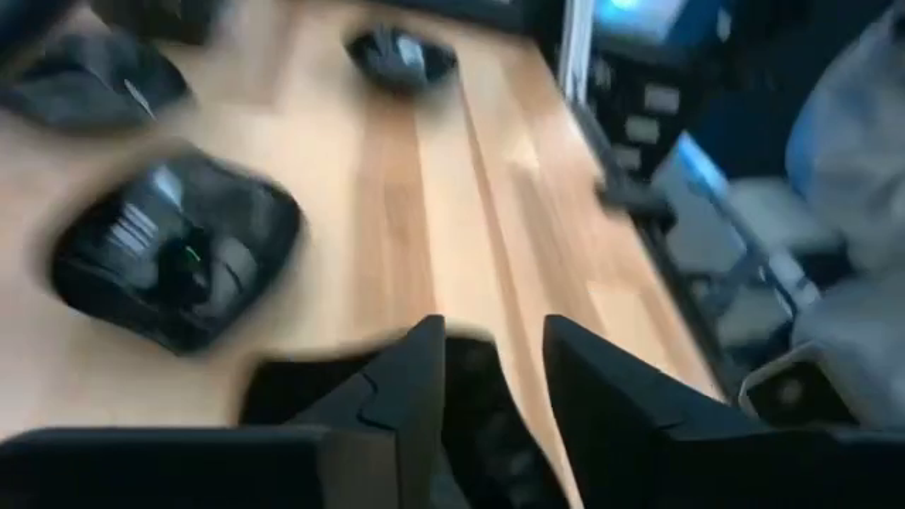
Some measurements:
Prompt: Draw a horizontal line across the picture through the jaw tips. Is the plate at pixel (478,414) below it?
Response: Yes.

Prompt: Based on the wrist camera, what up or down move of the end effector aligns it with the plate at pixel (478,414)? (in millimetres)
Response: Down: 63 millimetres.

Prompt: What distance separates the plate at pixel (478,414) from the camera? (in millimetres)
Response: ~179 millimetres.

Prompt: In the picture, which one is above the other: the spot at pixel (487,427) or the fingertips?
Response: The fingertips.

